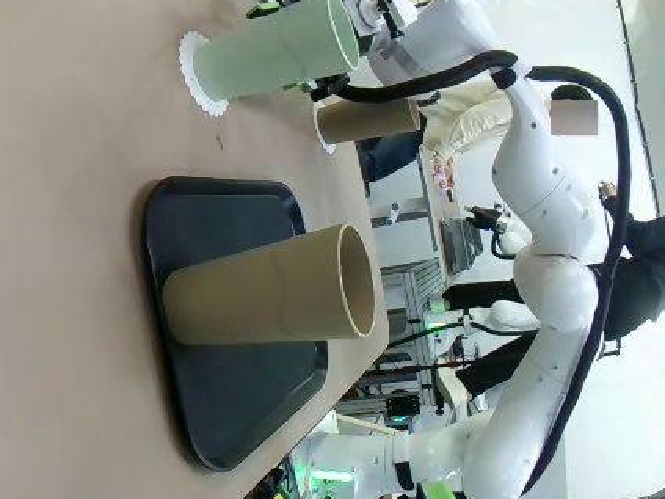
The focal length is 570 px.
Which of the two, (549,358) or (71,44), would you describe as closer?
(71,44)

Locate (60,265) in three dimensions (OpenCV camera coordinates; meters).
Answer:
(-0.178, 0.008, 0.345)

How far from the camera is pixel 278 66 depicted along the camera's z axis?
55.2 centimetres

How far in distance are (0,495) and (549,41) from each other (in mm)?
3141

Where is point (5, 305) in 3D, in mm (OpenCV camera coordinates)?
(-190, 30, 293)

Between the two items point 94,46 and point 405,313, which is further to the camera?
point 405,313

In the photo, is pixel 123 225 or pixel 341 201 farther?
pixel 341 201

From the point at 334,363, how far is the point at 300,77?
42.7 centimetres

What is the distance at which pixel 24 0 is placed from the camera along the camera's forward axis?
13.35 inches

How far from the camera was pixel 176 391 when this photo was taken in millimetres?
426

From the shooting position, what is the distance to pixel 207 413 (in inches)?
18.72

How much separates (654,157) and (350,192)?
10.391 feet

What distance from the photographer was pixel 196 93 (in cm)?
56.1

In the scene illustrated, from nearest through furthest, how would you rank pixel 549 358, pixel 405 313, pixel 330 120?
pixel 549 358, pixel 330 120, pixel 405 313

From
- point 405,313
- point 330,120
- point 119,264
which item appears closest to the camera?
point 119,264

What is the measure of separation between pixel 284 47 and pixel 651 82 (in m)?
3.689

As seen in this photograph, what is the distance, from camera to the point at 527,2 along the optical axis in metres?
2.737

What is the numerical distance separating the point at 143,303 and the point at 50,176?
127 millimetres

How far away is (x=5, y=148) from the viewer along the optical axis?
0.311m

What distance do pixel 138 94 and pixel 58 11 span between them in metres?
0.109

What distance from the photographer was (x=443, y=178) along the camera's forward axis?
2.388 meters

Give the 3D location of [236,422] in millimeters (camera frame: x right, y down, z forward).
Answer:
(-90, 165, 520)

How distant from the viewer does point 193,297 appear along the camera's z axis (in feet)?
1.409
